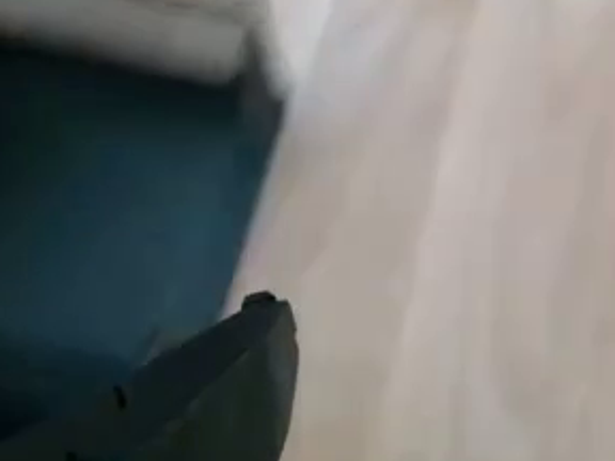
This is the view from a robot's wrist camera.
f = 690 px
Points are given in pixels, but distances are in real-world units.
distance from the spot at (146, 173) to the spot at (393, 389) is roughly 0.095 m
From the viewpoint of this photo, the spot at (88, 240) is 0.211 m away.
The distance from the camera to the spot at (393, 389) is 0.194 m.
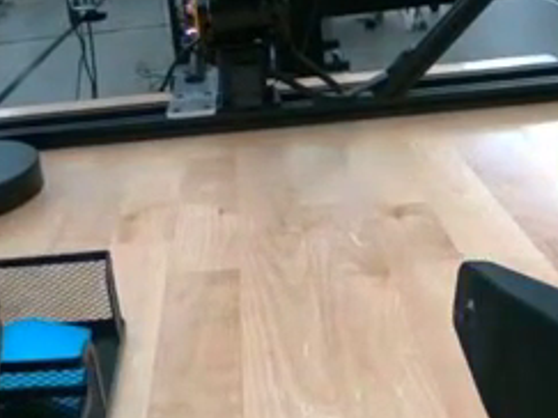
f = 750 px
distance from the spot at (400, 386) to the spot at (407, 384) is roughly 0.004 m
From the viewpoint of this photo, the spot at (407, 384) is 0.383 m away.
The distance from the camera to the spot at (400, 386) is 0.382 m.
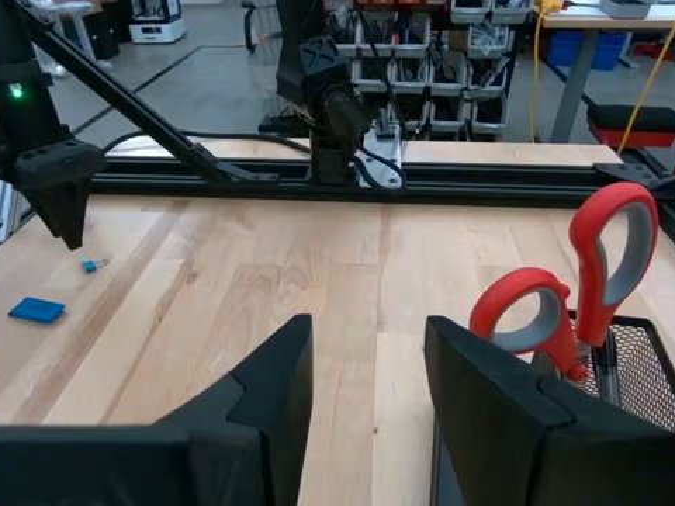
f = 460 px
distance from the spot at (478, 342) to the spot at (34, 23) is roughly 0.556 m
From the viewpoint of this photo, the spot at (34, 23) is 0.451 m away.
The distance from the camera to the spot at (298, 273) is 0.442 m.
